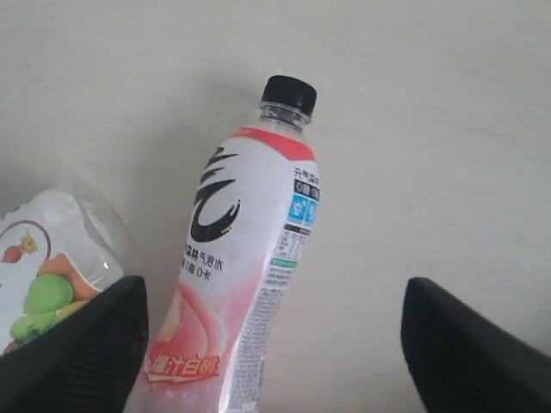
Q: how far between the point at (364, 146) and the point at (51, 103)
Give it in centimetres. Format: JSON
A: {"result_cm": 20.2}
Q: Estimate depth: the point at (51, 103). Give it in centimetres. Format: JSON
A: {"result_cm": 27.0}
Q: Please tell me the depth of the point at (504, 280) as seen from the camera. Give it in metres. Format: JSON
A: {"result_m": 0.278}
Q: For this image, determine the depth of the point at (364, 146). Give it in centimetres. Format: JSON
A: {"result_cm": 27.9}
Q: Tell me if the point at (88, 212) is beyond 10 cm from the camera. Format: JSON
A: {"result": true}
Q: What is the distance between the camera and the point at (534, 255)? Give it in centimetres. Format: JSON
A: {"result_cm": 28.0}
